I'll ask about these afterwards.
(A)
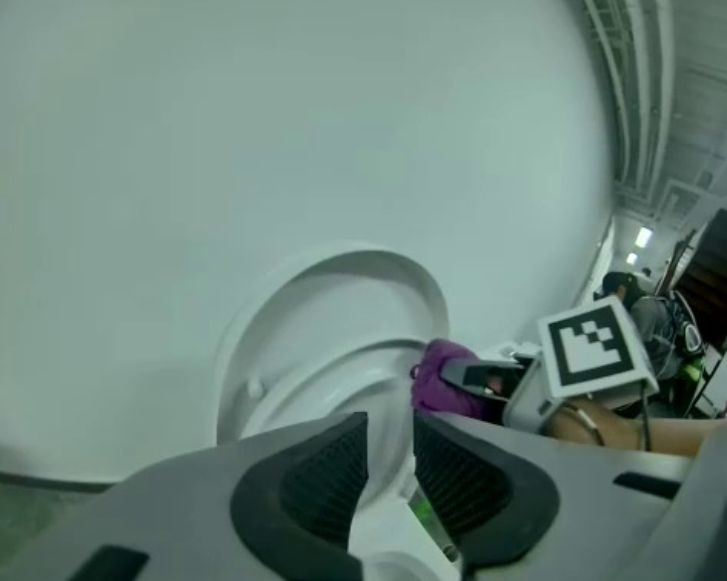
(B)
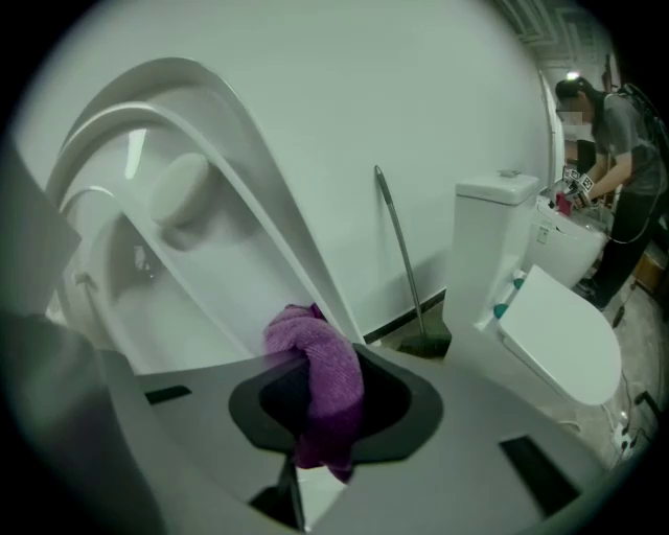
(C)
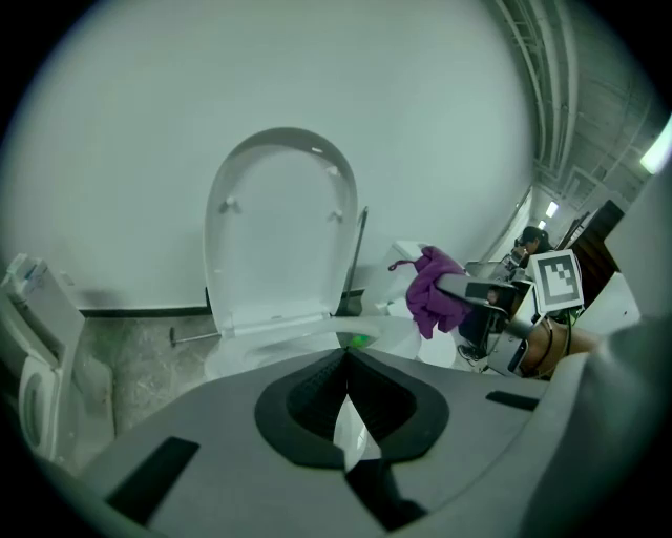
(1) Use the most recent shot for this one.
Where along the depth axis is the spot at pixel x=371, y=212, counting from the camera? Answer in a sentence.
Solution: From the lens, the spot at pixel x=371, y=212 is about 84.8 cm away.
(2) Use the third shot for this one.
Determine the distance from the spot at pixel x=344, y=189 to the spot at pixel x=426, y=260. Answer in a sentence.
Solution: The distance separating the spot at pixel x=344, y=189 and the spot at pixel x=426, y=260 is roughly 27.7 cm.
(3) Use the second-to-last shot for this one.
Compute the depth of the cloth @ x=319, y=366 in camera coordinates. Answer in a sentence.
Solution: The z-distance from the camera to the cloth @ x=319, y=366 is 8.4 cm.
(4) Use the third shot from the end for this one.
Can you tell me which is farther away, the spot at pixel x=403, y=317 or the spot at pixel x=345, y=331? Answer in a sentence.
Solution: Of the two, the spot at pixel x=403, y=317 and the spot at pixel x=345, y=331, the farther is the spot at pixel x=403, y=317.
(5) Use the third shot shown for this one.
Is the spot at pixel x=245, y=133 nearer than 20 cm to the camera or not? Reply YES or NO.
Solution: NO
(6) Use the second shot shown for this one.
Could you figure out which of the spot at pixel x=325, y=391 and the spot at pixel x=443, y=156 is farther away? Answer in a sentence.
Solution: Between the spot at pixel x=325, y=391 and the spot at pixel x=443, y=156, the object deeper in the scene is the spot at pixel x=443, y=156.
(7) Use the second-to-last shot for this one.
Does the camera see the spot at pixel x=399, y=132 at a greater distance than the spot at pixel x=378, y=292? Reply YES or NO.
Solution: NO
